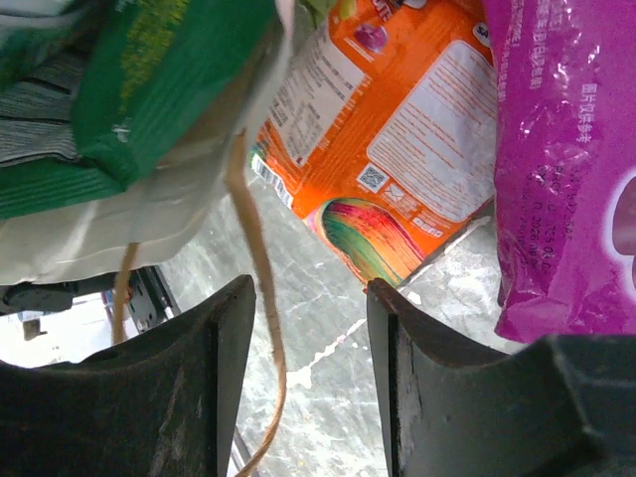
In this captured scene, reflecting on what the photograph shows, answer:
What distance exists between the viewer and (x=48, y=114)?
6.50 inches

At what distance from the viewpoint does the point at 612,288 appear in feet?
0.370

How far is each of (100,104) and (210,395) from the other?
101 millimetres

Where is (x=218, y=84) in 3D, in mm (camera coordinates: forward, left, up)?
(94, 26, 36)

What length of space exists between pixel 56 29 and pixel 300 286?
20.2 centimetres

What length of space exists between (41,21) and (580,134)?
0.580 ft

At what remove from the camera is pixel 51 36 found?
0.504ft

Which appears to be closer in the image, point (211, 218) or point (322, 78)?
point (322, 78)

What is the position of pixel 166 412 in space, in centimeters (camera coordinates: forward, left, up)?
(6.5, 2.7, -3.0)

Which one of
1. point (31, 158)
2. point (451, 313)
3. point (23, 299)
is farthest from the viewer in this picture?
point (23, 299)

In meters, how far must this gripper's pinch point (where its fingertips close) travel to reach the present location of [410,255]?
0.071

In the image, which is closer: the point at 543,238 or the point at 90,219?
the point at 543,238

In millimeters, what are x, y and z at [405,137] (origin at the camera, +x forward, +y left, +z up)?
(169, -35, 43)

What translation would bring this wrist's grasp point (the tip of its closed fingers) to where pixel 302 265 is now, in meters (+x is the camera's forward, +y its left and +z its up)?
(0.134, 0.013, -0.005)

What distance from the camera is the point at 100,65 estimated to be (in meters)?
0.130

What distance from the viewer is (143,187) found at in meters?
0.149

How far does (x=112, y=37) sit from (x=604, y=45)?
0.484 feet

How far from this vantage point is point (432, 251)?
201mm

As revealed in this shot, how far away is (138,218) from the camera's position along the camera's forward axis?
0.147 metres

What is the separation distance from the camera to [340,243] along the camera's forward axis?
21.8cm

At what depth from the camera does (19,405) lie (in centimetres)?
3.8

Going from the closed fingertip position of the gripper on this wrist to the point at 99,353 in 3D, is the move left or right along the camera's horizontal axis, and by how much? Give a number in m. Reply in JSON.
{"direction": "left", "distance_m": 0.041}

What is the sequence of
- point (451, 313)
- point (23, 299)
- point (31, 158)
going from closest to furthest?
point (31, 158), point (451, 313), point (23, 299)

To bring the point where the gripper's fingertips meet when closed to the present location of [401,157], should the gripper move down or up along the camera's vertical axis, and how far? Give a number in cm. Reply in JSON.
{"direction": "up", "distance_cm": 5.2}

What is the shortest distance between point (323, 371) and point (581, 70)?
23.9cm

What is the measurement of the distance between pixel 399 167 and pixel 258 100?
0.319 feet

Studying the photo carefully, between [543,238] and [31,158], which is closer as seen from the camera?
[543,238]
